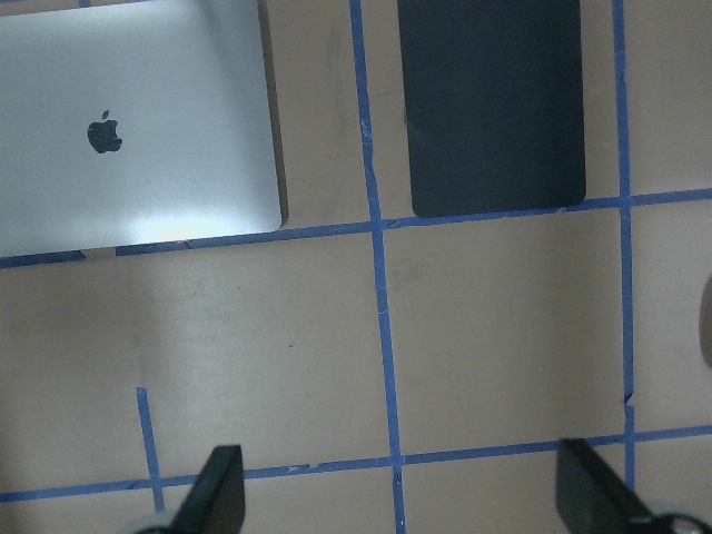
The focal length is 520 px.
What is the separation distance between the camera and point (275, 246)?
19.61 inches

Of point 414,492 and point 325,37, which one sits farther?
point 414,492

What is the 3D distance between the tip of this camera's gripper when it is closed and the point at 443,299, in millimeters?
355

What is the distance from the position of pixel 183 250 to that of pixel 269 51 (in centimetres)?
20.3

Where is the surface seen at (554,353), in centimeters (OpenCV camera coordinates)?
(19.5, 8.6, 51.6)

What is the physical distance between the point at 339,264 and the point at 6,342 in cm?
34.0

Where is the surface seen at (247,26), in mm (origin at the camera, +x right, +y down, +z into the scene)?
(-99, -216, 464)

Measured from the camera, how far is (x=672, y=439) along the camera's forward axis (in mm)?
530

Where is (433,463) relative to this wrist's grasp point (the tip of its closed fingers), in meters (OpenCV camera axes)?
(0.065, 0.144, 0.371)

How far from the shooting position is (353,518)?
539 mm

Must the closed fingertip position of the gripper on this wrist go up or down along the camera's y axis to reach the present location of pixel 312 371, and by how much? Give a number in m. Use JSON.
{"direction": "down", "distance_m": 0.046}

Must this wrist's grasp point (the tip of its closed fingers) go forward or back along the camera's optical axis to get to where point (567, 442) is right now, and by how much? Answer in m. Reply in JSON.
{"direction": "back", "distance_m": 0.019}

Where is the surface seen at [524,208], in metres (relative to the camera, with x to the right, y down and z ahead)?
(0.158, -0.056, 0.493)

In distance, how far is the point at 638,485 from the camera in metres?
0.537

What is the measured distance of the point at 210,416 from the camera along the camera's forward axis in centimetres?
52.3

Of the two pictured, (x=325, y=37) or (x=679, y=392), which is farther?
(x=679, y=392)

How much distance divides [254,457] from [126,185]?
11.68 inches

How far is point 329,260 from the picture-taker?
0.500 m

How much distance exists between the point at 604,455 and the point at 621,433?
29mm

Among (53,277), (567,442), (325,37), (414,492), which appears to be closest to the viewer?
(567,442)

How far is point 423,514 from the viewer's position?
539 millimetres

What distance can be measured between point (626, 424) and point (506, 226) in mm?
241

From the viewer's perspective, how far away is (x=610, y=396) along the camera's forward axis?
0.523 metres

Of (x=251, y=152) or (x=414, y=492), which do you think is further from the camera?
(x=414, y=492)

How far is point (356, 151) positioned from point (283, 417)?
273mm

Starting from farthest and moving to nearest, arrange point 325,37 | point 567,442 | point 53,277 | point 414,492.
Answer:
point 414,492, point 53,277, point 325,37, point 567,442

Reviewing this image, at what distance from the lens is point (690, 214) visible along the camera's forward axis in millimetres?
497
